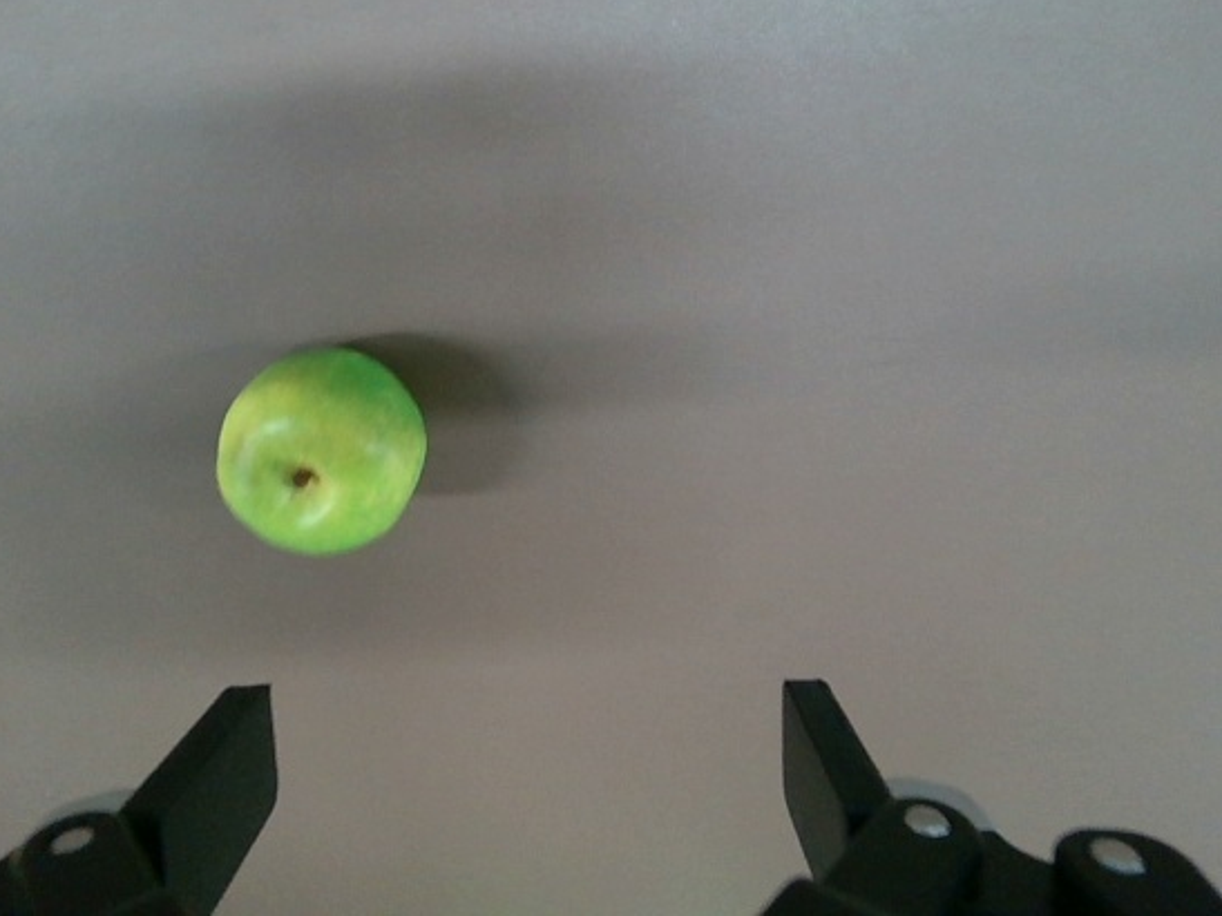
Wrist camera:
In reality, the round green apple is 3.2 inches wide.
